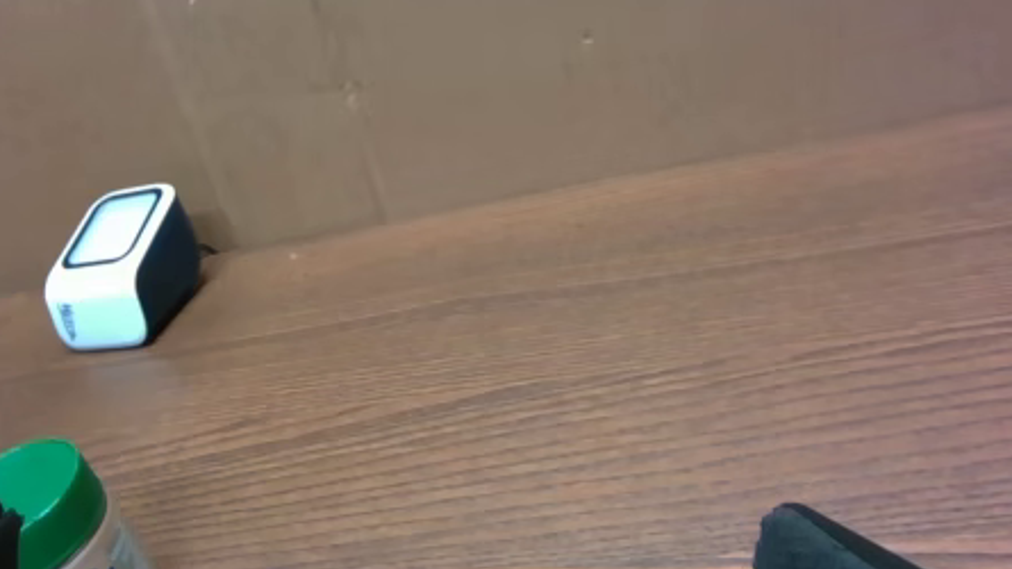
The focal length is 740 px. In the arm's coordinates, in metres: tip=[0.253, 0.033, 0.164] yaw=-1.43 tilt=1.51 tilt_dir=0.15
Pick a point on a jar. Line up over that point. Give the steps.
Jar: at (85, 567)
Where the gripper would land: below the image
Error right in the image ≈ -0.165 m
Error up in the image ≈ 0.130 m
Image right, in the arm's axes = (cos(yaw), sin(yaw)) = (cos(-1.43), sin(-1.43)) = (0.140, -0.990)
Image up, in the arm's axes = (-sin(yaw), cos(yaw)) = (0.990, 0.140)
Move = error right * image right + error up * image up = -0.165 * (0.140, -0.990) + 0.130 * (0.990, 0.140) = (0.106, 0.182) m
Goal = tip + move = (0.253, 0.033) + (0.106, 0.182) = (0.359, 0.215) m
Distance to move = sqrt(0.106^2 + 0.182^2) = 0.211 m
Lined up to begin with (within 0.02 m)? 0.211 >= 0.02, so no
